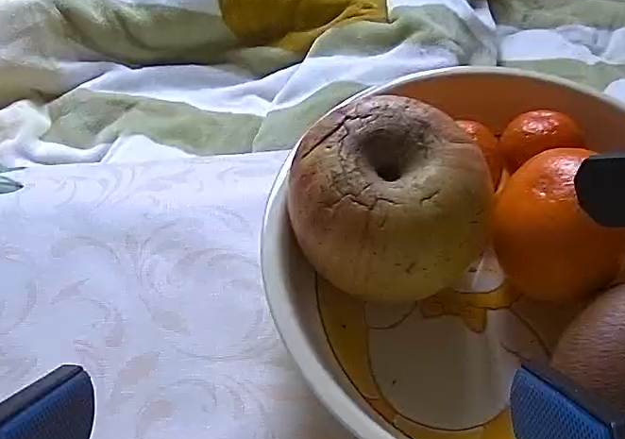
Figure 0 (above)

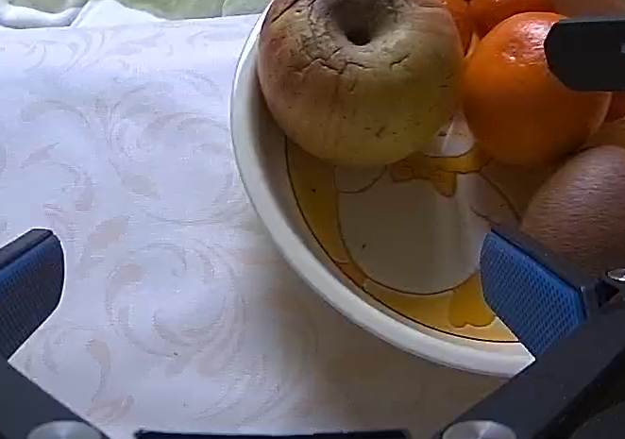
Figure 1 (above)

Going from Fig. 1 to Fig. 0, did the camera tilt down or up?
up

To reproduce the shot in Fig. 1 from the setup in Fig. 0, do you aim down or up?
down

